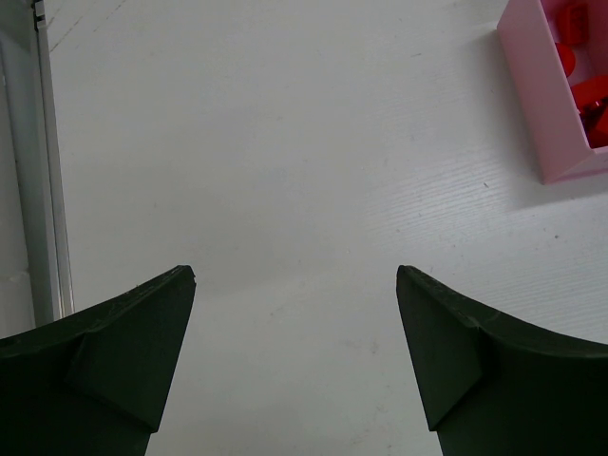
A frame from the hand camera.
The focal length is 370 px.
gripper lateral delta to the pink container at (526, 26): right 19.1 cm
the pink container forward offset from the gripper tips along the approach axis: 24.6 cm
